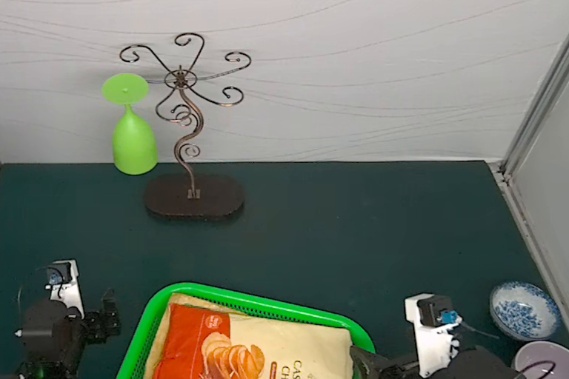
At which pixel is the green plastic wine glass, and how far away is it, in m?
(138, 157), 0.988 m
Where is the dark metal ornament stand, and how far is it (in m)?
(170, 197), 1.171 m
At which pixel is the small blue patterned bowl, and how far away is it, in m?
(526, 311), 0.993 m
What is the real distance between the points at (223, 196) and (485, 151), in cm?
62.5
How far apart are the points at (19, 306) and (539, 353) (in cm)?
80.5
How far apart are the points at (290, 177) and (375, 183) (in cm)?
19.6
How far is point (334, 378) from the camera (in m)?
0.805
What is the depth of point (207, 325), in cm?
83.9
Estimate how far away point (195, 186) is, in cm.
115.8
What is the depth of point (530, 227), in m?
1.207
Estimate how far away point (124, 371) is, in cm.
82.7
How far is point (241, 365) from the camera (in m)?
0.807
